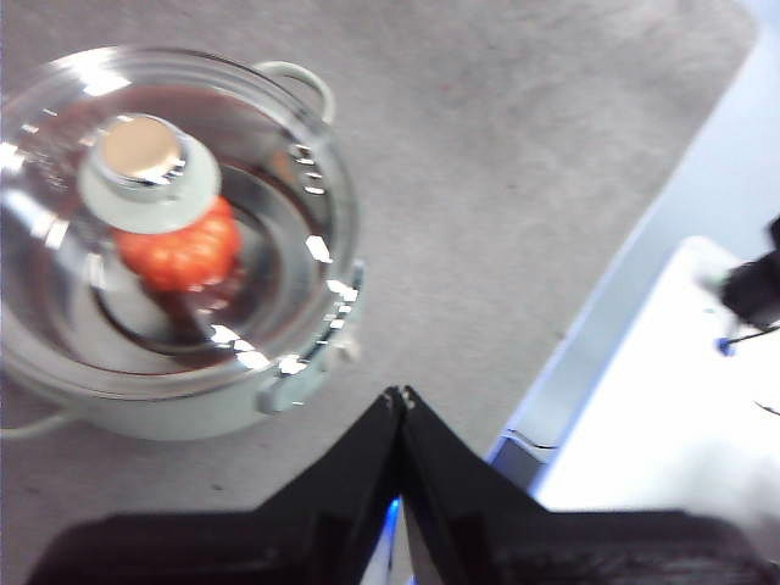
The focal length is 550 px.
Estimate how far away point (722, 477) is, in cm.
48.2
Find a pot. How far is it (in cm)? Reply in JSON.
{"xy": [196, 404], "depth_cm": 31.6}
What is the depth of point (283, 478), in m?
0.43
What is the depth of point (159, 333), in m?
0.43
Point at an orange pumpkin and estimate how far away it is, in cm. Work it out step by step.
Pixel: (184, 252)
Endpoints: (132, 269), (238, 234)
Size in the image = sqrt((238 - 132)**2 + (269 - 234)**2) = 112 px
Real size ~ 7.6 cm
Distance from the camera = focal length * real size / size in the image = 550 * 7.6 / 112 = 37.3 cm
